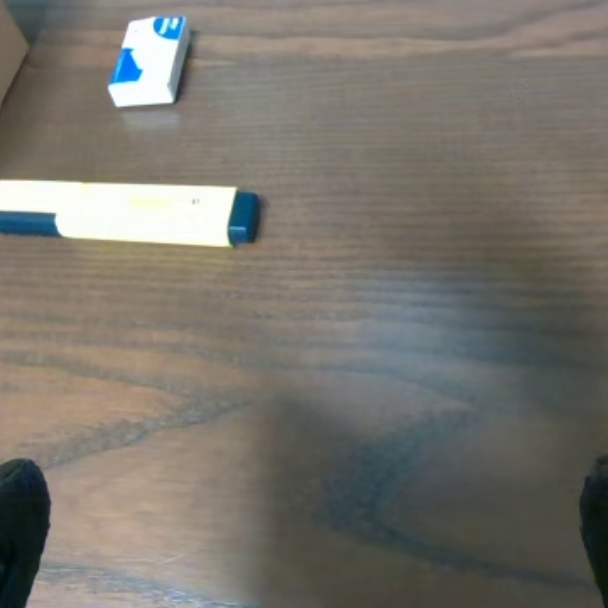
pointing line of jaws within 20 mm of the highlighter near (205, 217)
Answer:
No
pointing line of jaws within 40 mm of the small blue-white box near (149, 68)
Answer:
No
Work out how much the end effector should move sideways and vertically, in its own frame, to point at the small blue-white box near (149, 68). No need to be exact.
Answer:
Left 8 cm, up 6 cm
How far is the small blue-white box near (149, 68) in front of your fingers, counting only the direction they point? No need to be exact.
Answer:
22 cm
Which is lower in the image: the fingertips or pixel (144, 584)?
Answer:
Pixel (144, 584)
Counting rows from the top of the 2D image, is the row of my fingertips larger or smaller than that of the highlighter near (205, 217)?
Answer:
Larger
